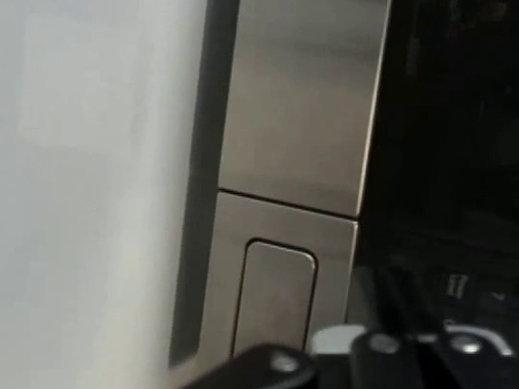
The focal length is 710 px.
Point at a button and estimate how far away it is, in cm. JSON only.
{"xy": [274, 296], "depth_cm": 29.5}
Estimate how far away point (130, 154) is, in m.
0.260
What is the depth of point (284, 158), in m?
0.281
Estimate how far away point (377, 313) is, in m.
0.143
